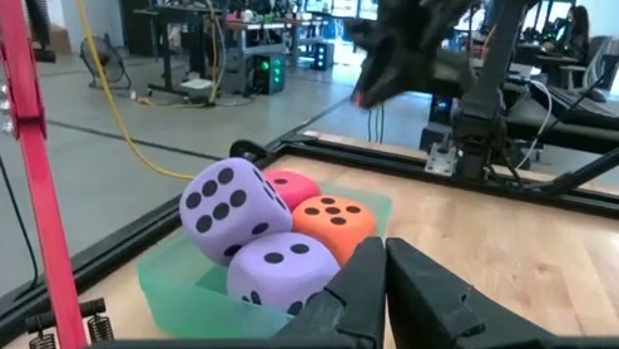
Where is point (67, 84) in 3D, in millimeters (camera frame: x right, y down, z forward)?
(-2596, -962, 4605)

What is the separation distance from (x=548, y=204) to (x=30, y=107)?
72.8cm

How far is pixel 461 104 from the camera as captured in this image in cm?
69.5

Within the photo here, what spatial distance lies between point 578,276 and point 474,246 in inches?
5.29

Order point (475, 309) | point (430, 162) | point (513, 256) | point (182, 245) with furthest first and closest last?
point (430, 162) → point (513, 256) → point (182, 245) → point (475, 309)

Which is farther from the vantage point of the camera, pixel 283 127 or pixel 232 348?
pixel 283 127

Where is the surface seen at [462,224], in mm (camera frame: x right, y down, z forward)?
(235, 76, 601)

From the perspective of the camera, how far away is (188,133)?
3.385 meters

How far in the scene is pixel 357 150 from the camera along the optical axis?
2.744 ft

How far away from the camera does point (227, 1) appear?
4533mm

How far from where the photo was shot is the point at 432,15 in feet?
1.441

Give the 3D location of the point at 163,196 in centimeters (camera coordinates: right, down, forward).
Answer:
(-85.0, 13.1, 246.4)

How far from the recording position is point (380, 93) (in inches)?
18.42

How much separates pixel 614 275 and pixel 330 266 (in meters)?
0.410

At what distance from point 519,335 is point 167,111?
4.156 meters

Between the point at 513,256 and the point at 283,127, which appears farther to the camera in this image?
the point at 283,127

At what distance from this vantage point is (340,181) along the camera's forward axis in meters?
0.721

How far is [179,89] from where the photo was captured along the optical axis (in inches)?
167.99

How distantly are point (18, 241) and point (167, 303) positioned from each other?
2028 millimetres

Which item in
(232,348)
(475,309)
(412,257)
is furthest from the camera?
(412,257)

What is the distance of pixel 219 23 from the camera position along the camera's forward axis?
420.2 centimetres

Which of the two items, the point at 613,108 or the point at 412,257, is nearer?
the point at 412,257

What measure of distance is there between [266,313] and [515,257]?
1.226 feet
